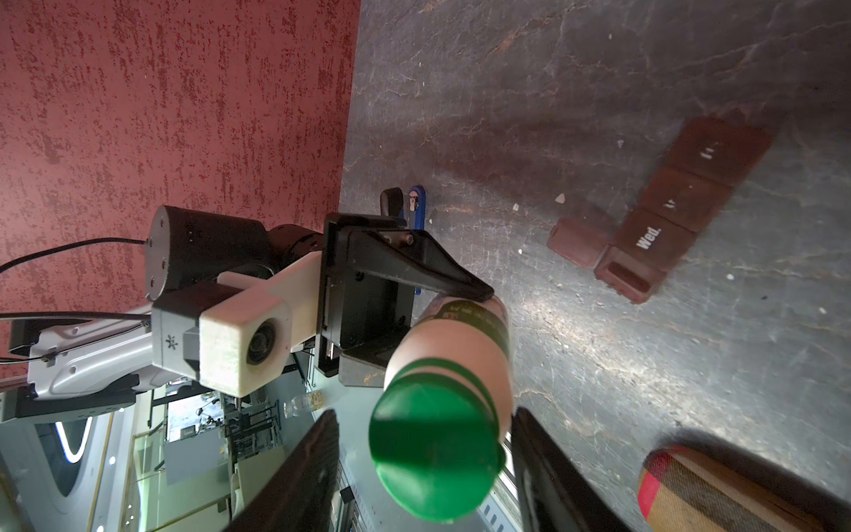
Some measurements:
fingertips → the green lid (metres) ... 0.014
